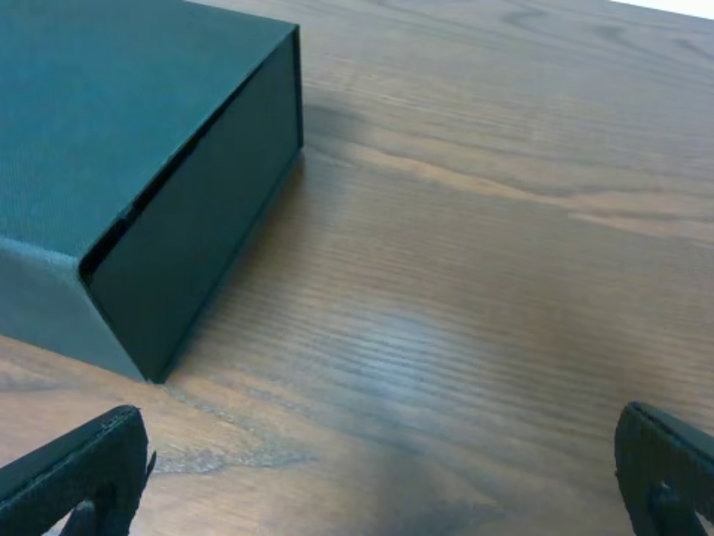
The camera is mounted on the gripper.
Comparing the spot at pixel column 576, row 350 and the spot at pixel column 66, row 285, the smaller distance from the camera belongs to the spot at pixel column 66, row 285.
